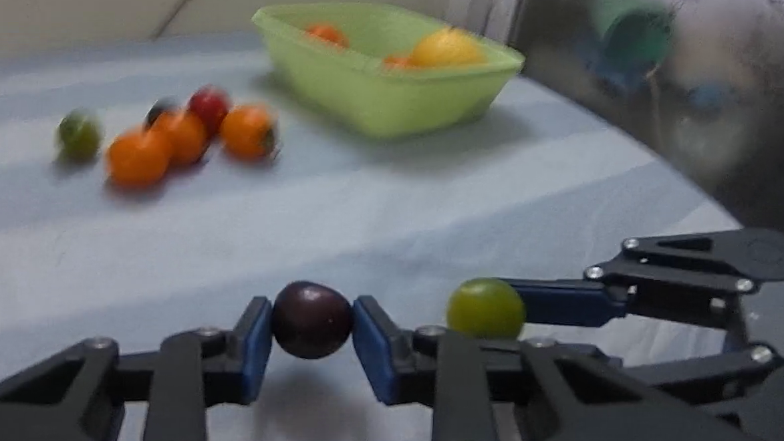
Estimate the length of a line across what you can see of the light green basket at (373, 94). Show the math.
True size ~ 18.7 cm
Edge pixels: (256, 28), (489, 108)
Apparent size = sqrt((489 - 256)**2 + (108 - 28)**2) = 246 px
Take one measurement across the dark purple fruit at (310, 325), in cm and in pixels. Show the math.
True size ~ 2.3 cm
Edge pixels: (303, 359), (319, 284)
Apparent size = sqrt((319 - 303)**2 + (359 - 284)**2) = 77 px
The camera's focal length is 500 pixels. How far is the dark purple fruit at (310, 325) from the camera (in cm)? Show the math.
Distance = focal length * true size / apparent size = 500 * 2.3 / 77 = 14.9 cm
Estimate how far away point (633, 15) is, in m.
0.49
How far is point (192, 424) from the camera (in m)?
0.07
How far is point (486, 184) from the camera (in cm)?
29.8
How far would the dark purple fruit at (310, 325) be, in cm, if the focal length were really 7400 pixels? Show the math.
Distance = focal length * true size / apparent size = 7400 * 2.3 / 77 = 221.0 cm
